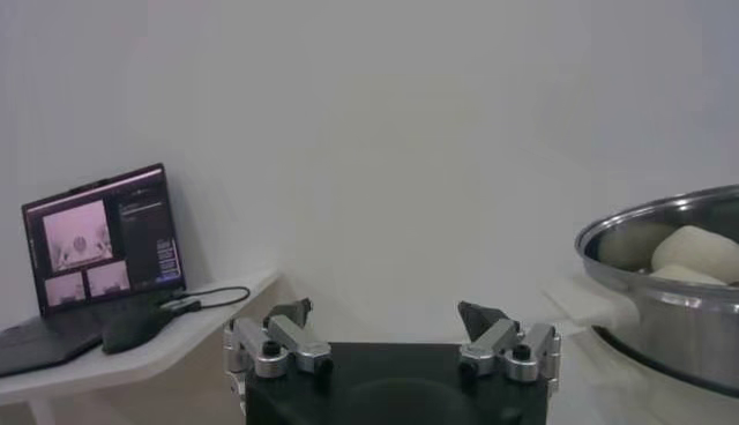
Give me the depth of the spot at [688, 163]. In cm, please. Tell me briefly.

Relative to the camera, the spot at [688, 163] sits at a depth of 58.9 centimeters.

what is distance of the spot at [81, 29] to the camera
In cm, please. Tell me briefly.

Measured from the camera, the spot at [81, 29] is 75.5 centimeters away.

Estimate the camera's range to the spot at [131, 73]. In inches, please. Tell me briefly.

Looking through the camera, the spot at [131, 73] is about 29.3 inches away.

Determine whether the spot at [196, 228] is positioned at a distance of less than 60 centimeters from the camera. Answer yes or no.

No

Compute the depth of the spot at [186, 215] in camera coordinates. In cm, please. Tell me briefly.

From where the picture was taken, the spot at [186, 215] is about 74.6 centimeters away.

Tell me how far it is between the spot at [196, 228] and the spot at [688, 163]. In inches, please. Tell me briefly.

The spot at [196, 228] and the spot at [688, 163] are 33.8 inches apart.

